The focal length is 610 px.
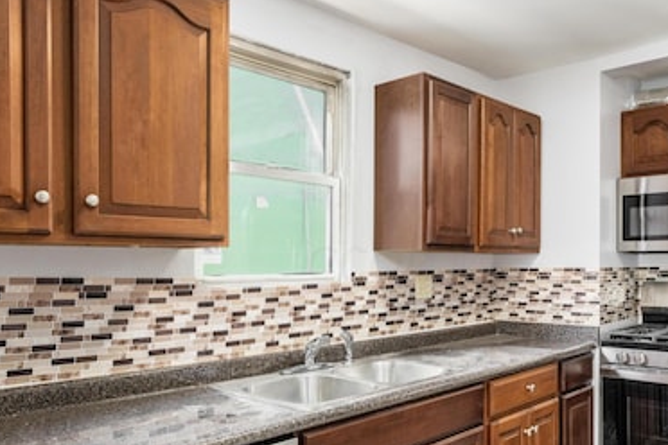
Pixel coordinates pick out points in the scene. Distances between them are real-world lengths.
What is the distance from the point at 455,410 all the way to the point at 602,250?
1490 millimetres

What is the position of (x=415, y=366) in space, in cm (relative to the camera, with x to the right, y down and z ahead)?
(36, 63, 262)

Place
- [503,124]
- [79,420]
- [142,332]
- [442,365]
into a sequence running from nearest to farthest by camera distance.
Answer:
1. [79,420]
2. [142,332]
3. [442,365]
4. [503,124]

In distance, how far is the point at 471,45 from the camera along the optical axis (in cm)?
316

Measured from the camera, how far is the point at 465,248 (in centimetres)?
291

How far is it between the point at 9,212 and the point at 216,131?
0.61 m

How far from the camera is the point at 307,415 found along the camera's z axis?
5.76 feet

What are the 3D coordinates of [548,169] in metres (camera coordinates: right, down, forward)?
(1.24, -0.31, 3.41)

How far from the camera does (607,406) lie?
9.60 ft

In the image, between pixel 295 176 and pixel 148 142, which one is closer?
pixel 148 142

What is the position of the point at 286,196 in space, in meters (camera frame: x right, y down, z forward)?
(-0.19, -0.11, 2.72)

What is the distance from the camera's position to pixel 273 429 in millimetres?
1664

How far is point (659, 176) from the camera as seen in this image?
311 cm

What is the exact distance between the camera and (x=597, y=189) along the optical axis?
10.4ft

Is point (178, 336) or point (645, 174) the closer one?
point (178, 336)

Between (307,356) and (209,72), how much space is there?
113 cm

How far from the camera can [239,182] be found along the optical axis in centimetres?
255

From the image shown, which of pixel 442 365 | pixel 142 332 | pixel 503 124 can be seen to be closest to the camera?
pixel 142 332

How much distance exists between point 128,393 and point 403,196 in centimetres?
140

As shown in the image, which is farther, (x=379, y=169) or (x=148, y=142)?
(x=379, y=169)

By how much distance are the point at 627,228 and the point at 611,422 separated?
3.49ft

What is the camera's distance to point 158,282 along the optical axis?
2.20 m

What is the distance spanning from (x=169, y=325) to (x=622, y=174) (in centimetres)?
254
